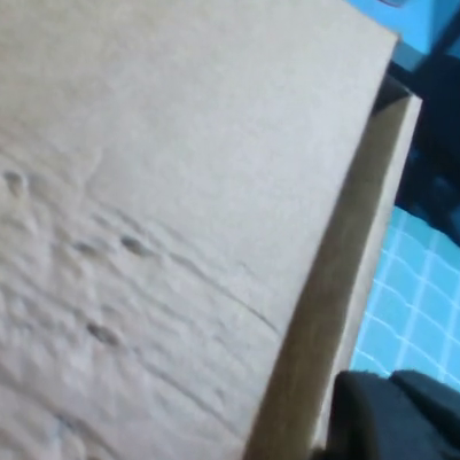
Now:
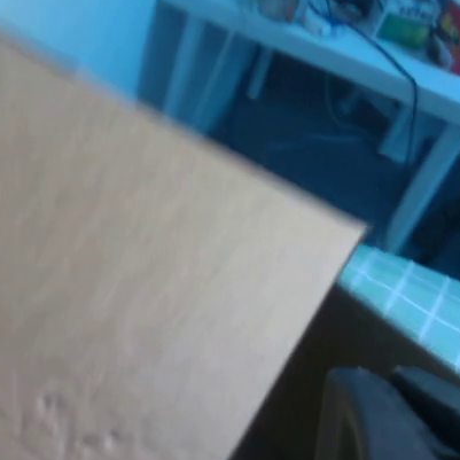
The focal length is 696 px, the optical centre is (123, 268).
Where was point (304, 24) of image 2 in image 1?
out of view
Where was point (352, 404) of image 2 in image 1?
on the gripper
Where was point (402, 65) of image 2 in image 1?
out of view
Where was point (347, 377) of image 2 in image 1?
on the gripper
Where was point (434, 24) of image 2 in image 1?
out of view
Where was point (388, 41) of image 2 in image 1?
out of view
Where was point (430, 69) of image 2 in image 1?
out of view
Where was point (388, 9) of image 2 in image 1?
out of view
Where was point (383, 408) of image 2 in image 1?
on the gripper
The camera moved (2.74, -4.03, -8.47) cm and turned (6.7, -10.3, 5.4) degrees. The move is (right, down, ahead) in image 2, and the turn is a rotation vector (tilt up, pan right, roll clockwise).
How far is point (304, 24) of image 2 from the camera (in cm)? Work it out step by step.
Match in image 1: out of view, so can't triangulate
Depth ≈ 112.1 cm
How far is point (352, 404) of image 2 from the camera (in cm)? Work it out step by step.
Match in image 1: it moves with the camera, so can't triangulate
Depth ≈ 10.1 cm
